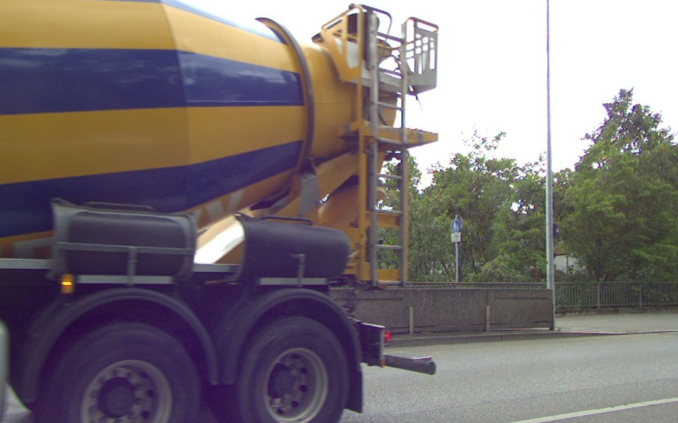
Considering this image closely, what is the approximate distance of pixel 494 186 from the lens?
88.7 ft

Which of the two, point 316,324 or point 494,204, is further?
point 494,204

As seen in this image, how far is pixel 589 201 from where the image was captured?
80.5 feet

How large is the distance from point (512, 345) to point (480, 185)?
16683 mm

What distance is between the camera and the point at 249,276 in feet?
14.0

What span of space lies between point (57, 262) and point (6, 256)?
31 cm

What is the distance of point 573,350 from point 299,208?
6693 millimetres

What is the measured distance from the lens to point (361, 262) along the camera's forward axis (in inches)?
192

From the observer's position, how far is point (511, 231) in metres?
24.8

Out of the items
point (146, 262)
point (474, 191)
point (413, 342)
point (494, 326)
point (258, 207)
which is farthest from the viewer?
point (474, 191)

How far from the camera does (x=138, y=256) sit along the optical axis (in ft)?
12.7

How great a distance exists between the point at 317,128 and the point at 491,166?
27384 mm

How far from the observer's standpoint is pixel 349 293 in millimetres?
4782

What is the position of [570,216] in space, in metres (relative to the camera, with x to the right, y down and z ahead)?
(9.99, 0.26, 26.20)

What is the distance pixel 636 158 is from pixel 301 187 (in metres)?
27.8

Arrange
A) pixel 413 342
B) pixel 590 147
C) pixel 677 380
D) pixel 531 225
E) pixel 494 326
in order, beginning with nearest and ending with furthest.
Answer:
1. pixel 413 342
2. pixel 677 380
3. pixel 494 326
4. pixel 531 225
5. pixel 590 147

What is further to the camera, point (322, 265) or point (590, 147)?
point (590, 147)

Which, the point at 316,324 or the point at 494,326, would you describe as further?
the point at 494,326

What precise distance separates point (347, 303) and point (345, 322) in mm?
637

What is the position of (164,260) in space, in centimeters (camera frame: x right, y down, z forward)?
(-126, 33, 398)

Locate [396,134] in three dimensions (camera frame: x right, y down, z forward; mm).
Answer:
(545, -720, 5754)

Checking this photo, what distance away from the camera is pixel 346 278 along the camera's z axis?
4874mm

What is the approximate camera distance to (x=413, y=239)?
534 cm
